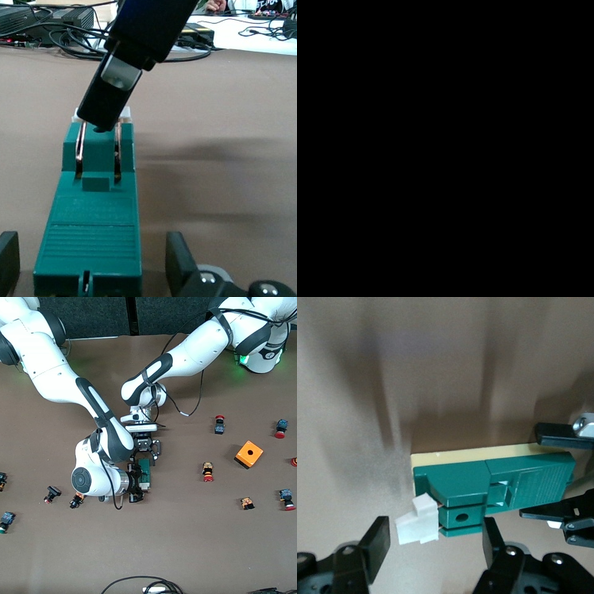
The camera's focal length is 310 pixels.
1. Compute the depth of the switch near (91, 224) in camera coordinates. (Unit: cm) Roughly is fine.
14
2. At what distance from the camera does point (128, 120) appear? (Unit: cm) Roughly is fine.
20
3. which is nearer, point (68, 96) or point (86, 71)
point (68, 96)
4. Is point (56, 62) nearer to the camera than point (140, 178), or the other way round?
point (140, 178)
